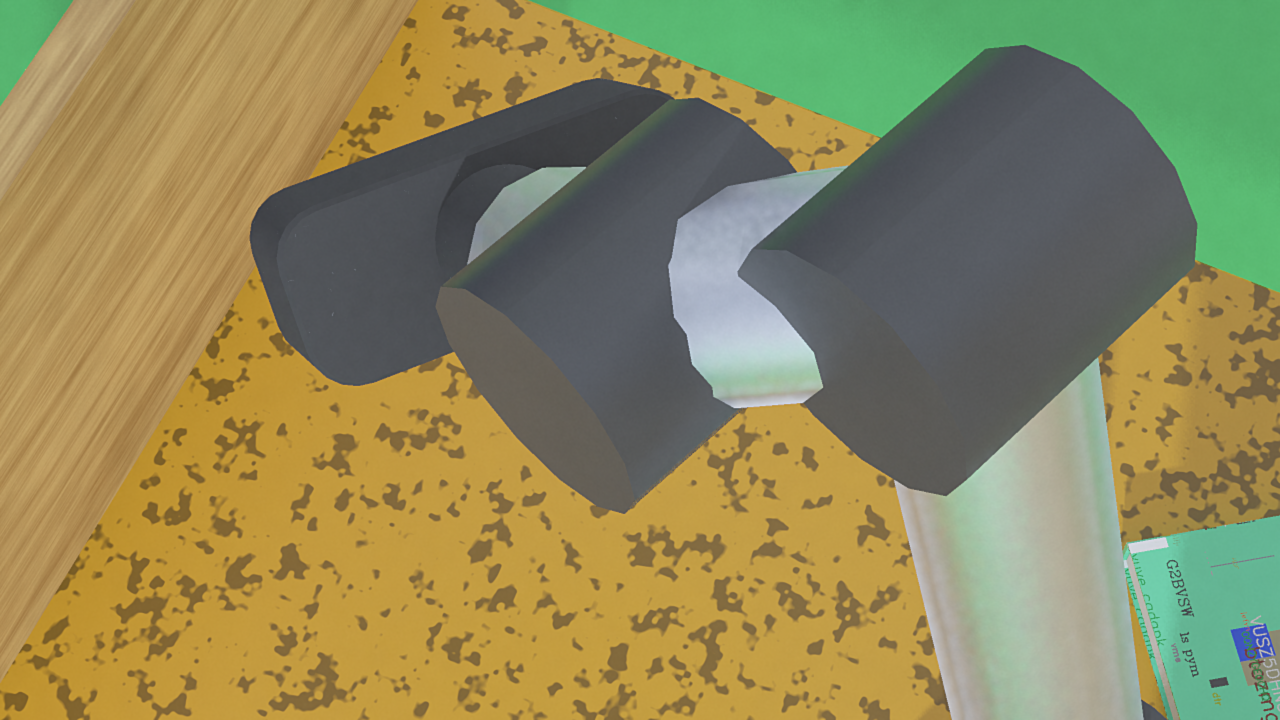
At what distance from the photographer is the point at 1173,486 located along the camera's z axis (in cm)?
100.4

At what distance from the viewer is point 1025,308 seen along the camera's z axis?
1.654ft

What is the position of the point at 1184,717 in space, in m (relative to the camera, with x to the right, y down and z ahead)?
(0.216, 0.142, 0.940)

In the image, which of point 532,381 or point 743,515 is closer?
point 532,381

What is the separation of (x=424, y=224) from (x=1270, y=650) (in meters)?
0.44

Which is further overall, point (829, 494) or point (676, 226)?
point (829, 494)

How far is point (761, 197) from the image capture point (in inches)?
21.55

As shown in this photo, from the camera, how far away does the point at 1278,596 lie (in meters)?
0.96

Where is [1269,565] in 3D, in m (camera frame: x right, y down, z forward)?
(0.258, 0.084, 0.969)

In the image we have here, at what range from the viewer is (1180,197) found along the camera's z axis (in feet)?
1.71

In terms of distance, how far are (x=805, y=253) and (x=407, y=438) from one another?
0.53m

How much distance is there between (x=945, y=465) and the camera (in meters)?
0.52

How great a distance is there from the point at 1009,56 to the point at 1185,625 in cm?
48.0

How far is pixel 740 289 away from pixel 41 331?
1.354 ft

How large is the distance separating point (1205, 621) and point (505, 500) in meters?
0.29

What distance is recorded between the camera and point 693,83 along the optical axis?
109.4cm

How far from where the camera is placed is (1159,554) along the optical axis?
3.186 ft

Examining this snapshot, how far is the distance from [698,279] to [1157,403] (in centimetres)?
52.1

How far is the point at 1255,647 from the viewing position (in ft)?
3.13

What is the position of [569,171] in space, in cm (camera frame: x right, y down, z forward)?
(-1.9, -5.0, 63.3)
